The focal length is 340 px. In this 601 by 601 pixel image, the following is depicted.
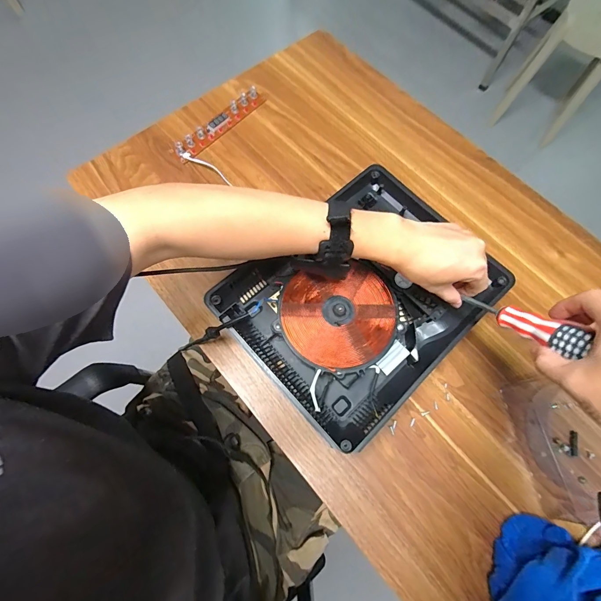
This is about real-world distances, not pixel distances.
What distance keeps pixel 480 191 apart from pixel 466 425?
0.39 meters

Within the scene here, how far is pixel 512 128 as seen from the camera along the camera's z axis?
1.65 m

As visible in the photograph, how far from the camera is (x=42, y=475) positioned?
0.733 ft

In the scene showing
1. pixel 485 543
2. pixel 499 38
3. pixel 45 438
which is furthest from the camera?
pixel 499 38

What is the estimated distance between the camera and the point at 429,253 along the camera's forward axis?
0.36 m

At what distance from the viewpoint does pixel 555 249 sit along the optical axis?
55.0 centimetres

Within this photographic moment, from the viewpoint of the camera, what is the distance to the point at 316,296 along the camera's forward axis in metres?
0.46

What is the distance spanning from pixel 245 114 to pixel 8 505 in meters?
0.64

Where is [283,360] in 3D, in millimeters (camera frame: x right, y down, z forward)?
(-23, 82, 459)

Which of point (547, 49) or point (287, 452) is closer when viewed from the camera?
point (287, 452)

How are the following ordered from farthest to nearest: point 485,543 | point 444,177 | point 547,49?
1. point 547,49
2. point 444,177
3. point 485,543

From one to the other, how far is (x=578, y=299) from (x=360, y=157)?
425 mm

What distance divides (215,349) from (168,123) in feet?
1.43

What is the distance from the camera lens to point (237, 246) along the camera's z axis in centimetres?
31.8

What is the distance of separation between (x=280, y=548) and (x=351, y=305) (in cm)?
40.0

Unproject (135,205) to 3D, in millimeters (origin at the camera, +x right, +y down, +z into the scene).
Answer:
(-142, -82, 289)

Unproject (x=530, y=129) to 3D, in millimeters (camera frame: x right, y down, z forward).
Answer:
(1119, -832, 1636)

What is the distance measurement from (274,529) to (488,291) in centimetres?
48.8

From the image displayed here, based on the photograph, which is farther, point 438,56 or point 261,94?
point 438,56

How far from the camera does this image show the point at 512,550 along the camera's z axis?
389 mm

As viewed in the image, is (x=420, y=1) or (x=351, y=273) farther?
(x=420, y=1)

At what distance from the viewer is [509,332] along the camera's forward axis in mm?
511

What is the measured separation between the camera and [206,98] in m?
0.66
